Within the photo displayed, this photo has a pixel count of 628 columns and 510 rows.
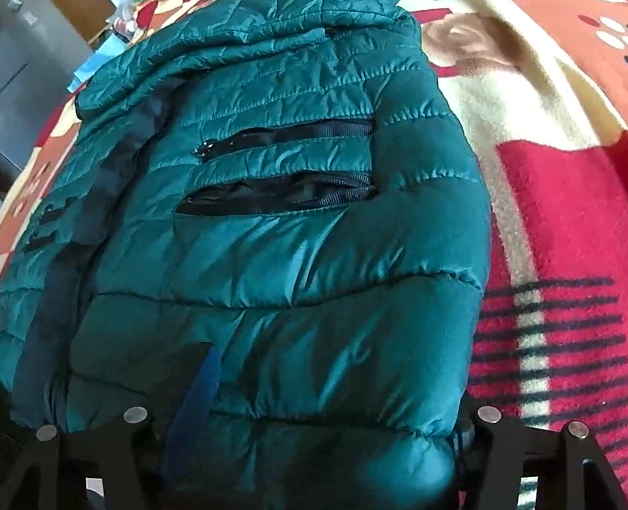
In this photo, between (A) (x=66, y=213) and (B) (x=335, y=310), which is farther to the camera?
(A) (x=66, y=213)

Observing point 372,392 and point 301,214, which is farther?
point 301,214

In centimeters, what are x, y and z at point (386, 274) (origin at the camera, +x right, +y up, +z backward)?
(2.3, -0.6, -10.3)

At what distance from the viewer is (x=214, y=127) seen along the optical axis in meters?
0.203

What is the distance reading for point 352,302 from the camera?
4.07 inches

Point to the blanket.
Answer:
(595, 206)

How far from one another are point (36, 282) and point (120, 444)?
0.213 meters

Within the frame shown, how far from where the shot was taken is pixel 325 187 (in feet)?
0.456

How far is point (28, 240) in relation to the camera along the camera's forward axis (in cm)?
26.5

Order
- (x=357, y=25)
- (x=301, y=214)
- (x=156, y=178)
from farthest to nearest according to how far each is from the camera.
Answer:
(x=357, y=25)
(x=156, y=178)
(x=301, y=214)

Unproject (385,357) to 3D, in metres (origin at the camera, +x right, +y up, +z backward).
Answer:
(0.020, -0.028, -0.086)

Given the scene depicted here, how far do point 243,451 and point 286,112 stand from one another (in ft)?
0.569

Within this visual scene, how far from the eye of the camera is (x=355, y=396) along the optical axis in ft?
0.277

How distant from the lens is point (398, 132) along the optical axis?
141mm

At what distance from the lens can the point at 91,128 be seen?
0.335m

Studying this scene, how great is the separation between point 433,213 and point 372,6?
22.1 cm

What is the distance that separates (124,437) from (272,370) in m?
0.052

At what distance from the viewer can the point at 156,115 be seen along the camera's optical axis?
26.5cm
